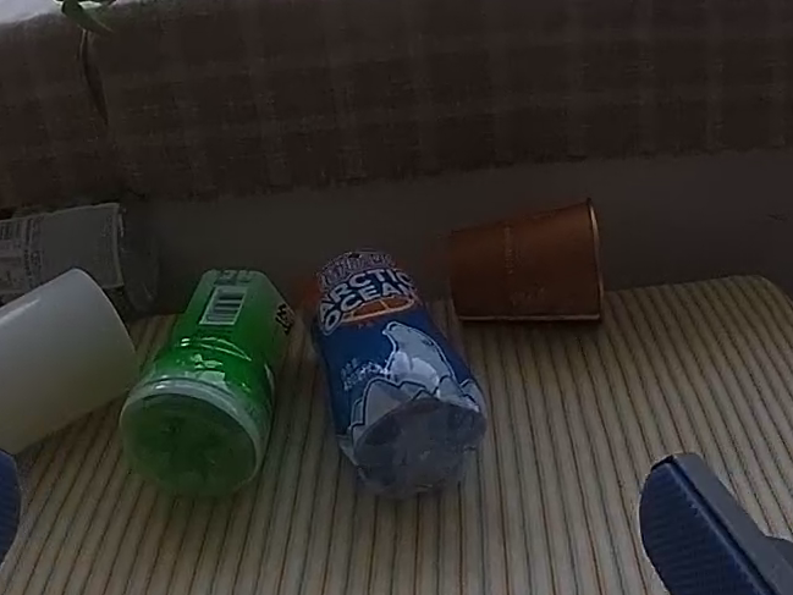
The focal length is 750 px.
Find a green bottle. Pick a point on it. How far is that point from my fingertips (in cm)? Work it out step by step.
Where the fingertips would meet: pixel (329, 432), depth ≈ 12.9 cm
Green bottle: pixel (198, 407), depth ≈ 31.2 cm
Forward = object depth − fingertip depth = 31.2 − 12.9 = 18.3 cm
Right of the fingertips ≈ -5.4 cm
Down from the fingertips ≈ 4.1 cm
Distance = √(forward² + right² + down²) = √(18.3² + (-5.4)² + 4.1²) = 19.5 cm
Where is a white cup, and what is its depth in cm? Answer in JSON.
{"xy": [49, 358], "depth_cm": 35.6}
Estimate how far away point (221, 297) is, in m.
0.39
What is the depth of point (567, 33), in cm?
44.4
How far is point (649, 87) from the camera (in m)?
0.46
